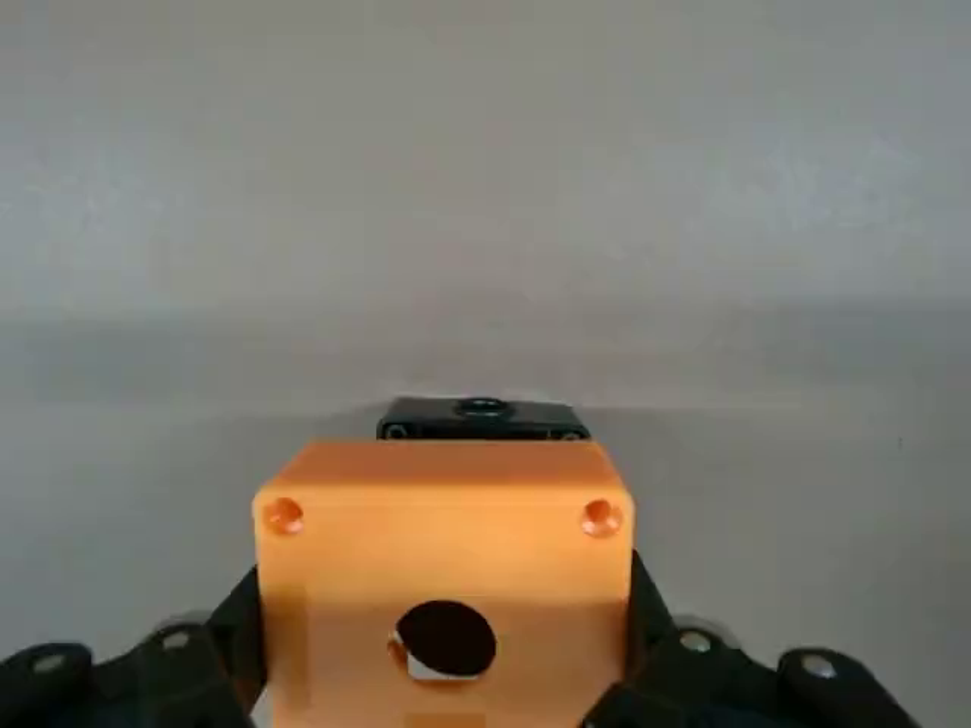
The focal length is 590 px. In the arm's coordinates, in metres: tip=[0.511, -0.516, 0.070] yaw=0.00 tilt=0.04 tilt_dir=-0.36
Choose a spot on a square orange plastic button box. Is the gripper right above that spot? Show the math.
Square orange plastic button box: at (446, 580)
Where the gripper would land: (456, 563)
Error right in the picture ≈ 0.000 m
Error up in the picture ≈ 0.015 m, after correcting for the viewing angle (in raw pixels, the point is below the landing spot)
Picture right, in the arm's axes = (cos(yaw), sin(yaw)) = (cos(0.00), sin(0.00)) = (1.000, 0.000)
Picture up, in the arm's axes = (-sin(yaw), cos(yaw)) = (0.000, 1.000)
Move = error right * picture right + error up * picture up = 0.000 * (1.000, 0.000) + 0.015 * (0.000, 1.000) = (0.000, 0.015) m
New position = tip + move = (0.511, -0.516) + (0.000, 0.015) = (0.511, -0.501) m
Distance to move = sqrt(0.000^2 + 0.015^2) = 0.015 m
Lined up (within 0.02 m)? 0.015 < 0.02, so yes
